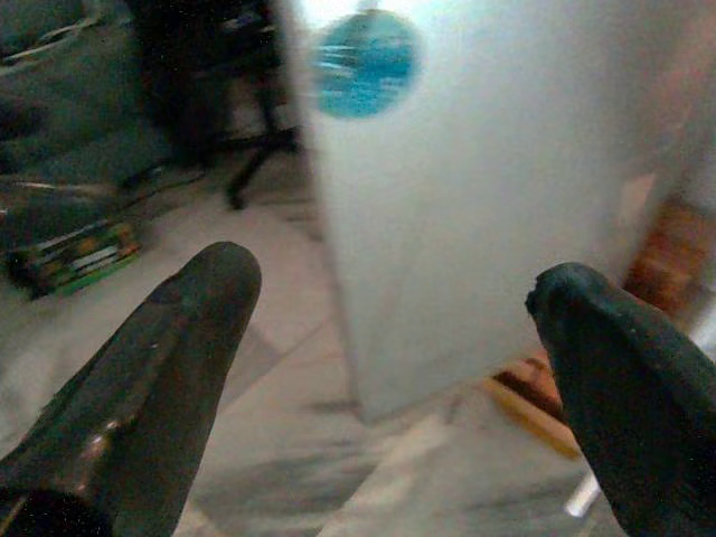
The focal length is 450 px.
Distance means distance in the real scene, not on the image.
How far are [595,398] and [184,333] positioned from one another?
2.76 inches

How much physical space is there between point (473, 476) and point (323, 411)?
11.91 inches

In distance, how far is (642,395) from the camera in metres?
0.067

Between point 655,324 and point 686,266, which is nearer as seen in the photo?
point 655,324

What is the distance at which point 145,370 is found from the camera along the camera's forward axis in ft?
0.199

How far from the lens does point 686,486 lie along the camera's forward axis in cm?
6.1

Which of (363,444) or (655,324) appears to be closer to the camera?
(655,324)

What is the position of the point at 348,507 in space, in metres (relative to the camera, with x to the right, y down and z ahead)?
(-0.016, 0.428, 0.781)

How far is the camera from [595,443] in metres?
0.079

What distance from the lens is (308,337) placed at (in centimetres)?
100.9

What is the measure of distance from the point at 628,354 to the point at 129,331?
7.7cm

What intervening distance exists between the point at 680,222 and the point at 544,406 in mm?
456

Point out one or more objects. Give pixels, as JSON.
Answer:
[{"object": "blue round sticker", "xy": [364, 47]}]

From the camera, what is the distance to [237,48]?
1.046 meters

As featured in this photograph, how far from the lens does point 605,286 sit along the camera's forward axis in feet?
0.274

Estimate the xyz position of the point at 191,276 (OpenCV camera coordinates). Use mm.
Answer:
(-30, 3, 82)

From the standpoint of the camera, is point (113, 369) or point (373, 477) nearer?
point (113, 369)

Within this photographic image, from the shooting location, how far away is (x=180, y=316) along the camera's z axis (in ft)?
0.229
